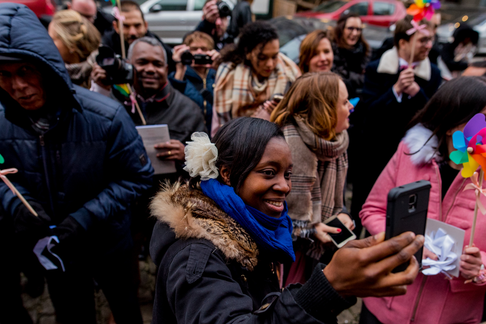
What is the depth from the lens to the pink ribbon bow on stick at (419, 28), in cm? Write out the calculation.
Edges: (405, 32), (428, 32)
True size parallel to the image plane ≈ 21.8 cm
Apparent size = 428 - 405 = 23 px
Focal length ≈ 350 px
Depth = focal length × true size / apparent size = 350 × 21.8 / 23 = 331.7 cm
